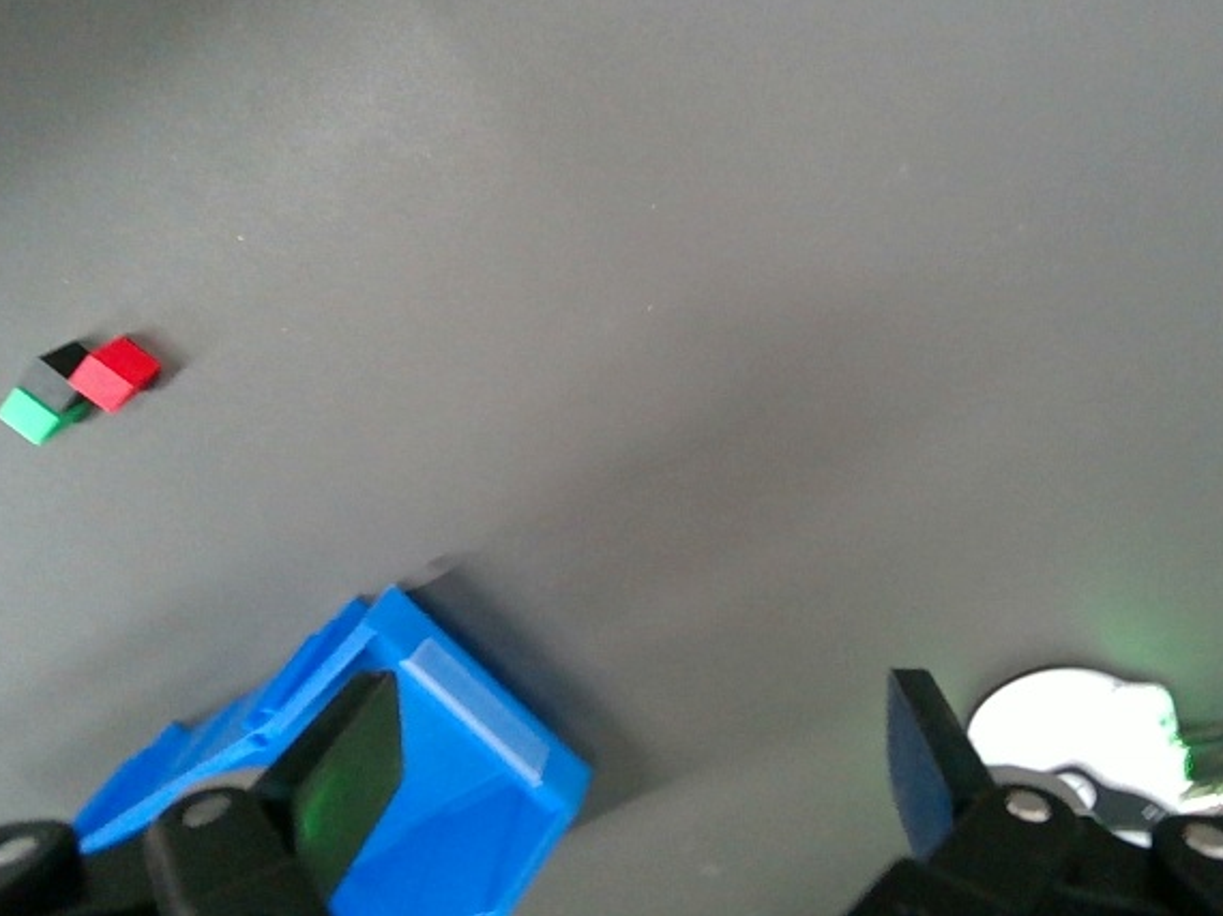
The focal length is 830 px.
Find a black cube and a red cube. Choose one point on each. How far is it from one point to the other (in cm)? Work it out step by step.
Black cube: pixel (67, 359), depth ≈ 61.9 cm
Red cube: pixel (119, 372), depth ≈ 60.6 cm
Difference across the image ≈ 5.0 cm
Depth difference = 61.9 − 60.6 = 1.3 cm
Straight-line distance = √(difference across the image² + depth difference²) = √(5.0² + 1.3²) = 5.2 cm
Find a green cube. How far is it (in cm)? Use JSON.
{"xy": [28, 415], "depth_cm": 62.1}
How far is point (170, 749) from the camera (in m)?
0.752
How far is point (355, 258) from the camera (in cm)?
58.1
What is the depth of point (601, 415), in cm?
62.0
